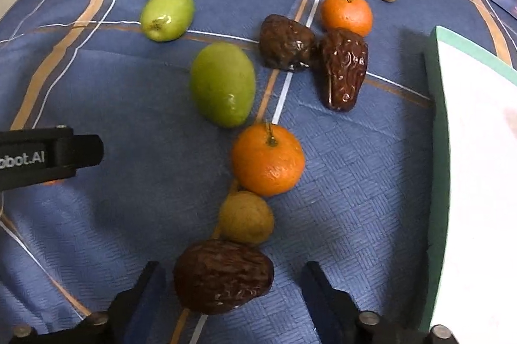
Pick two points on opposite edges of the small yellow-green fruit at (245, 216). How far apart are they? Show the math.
True span ~ 2.6 cm
Edges: (219, 210), (274, 224)
Span in the image = sqrt((274 - 219)**2 + (224 - 210)**2) = 57 px
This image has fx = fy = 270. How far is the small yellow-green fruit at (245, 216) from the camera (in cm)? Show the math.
Depth = focal length * true span / span in the image = 270 * 2.6 / 57 = 12.3 cm
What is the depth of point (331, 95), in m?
0.13
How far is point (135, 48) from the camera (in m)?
0.18
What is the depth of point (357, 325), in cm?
7.0
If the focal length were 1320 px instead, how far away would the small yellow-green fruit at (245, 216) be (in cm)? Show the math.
Depth = focal length * true span / span in the image = 1320 * 2.6 / 57 = 60.2 cm
